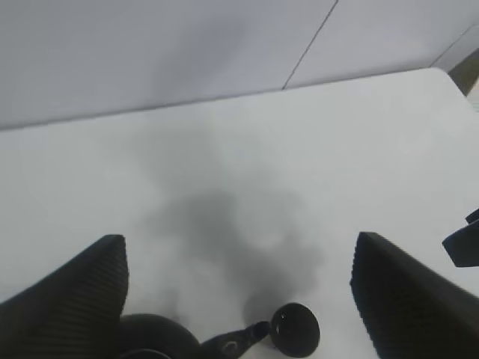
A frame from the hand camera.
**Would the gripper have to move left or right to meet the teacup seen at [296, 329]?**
It's right for the teacup seen at [296, 329].

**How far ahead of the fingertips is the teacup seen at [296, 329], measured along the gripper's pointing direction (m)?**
0.207 meters in the pointing direction.

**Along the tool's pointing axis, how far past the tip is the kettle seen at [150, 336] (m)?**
0.136 meters more.

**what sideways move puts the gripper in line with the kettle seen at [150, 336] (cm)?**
Maybe 7.0 centimeters left.

